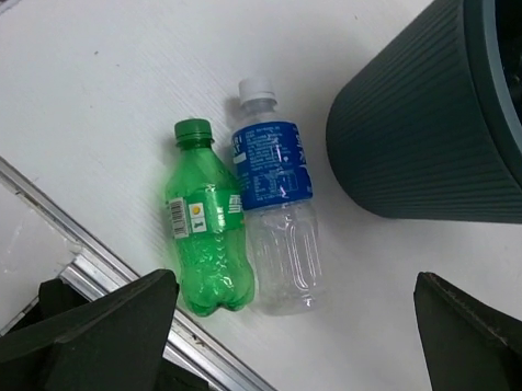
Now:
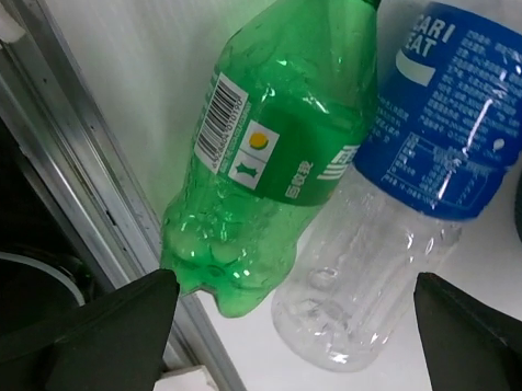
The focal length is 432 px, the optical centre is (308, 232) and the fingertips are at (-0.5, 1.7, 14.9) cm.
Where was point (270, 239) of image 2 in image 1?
[228, 249]
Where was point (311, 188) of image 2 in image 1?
[229, 218]
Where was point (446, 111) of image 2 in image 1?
[258, 160]
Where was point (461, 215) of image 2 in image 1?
[300, 194]
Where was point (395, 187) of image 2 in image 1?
[263, 200]
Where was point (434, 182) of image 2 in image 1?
[274, 186]
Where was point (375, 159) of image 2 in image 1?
[250, 198]
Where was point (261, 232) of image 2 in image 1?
[223, 248]
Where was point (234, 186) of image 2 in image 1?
[198, 235]
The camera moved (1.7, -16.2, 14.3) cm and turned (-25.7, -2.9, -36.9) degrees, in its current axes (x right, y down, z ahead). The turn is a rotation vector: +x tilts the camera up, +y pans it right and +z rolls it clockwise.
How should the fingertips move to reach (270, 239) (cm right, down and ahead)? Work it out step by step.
Same point in image 1: (228, 249)
Lens distortion: small
Without the rotation = (228, 249) rotated by (25.7, 2.9, 36.9) degrees = (314, 7)
Shift in y = 7 - 239 = -232 px
Pixels from centre = 7 - 232 = -225 px
Depth = (focal length * move down - pixels from centre * move ahead) / shift = (432 * (-16.2) - (-225) * 14.3) / (-232) = (-6998.4 - (-3217.5)) / (-232) = -3780.9 / (-232) = 16.3 cm
Right of the camera = (x - centre x) * depth / focal length = (270 - 308) * 16.3 / 432 = -1.4 cm
Down from the camera = (y - centre y) * depth / focal length = (239 - 232) * 16.3 / 432 = 0.3 cm
From the fingertips = (right, down, depth) - fingertips = (-1.4, 0.3, 16.3) - (-0.5, 1.7, 14.9) = (-0.9, -1.4, 1.4) cm
Between the fingers? no
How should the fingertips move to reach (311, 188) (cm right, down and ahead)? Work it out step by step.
Same point in image 1: (229, 218)
Lens distortion: small
Without the rotation = (229, 218) rotated by (25.7, 2.9, 36.9) degrees = (335, -25)
Shift in y = -25 - 188 = -213 px
Pixels from centre = -25 - 232 = -257 px
Depth = (focal length * move down - pixels from centre * move ahead) / shift = (432 * (-16.2) - (-257) * 14.3) / (-213) = (-6998.4 - (-3675.1)) / (-213) = -3323.3 / (-213) = 15.6 cm
Right of the camera = (x - centre x) * depth / focal length = (311 - 308) * 15.6 / 432 = 0.1 cm
Down from the camera = (y - centre y) * depth / focal length = (188 - 232) * 15.6 / 432 = -1.6 cm
From the fingertips = (right, down, depth) - fingertips = (0.1, -1.6, 15.6) - (-0.5, 1.7, 14.9) = (0.6, -3.3, 0.7) cm
Between the fingers? no
